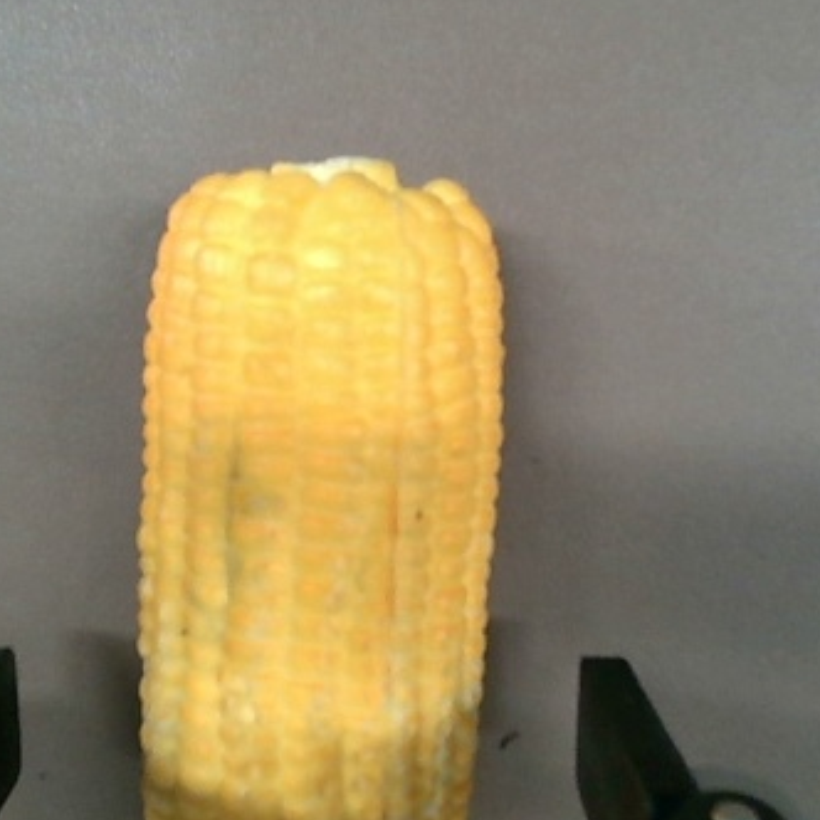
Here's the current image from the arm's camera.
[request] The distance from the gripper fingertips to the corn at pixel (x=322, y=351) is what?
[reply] about 73 millimetres
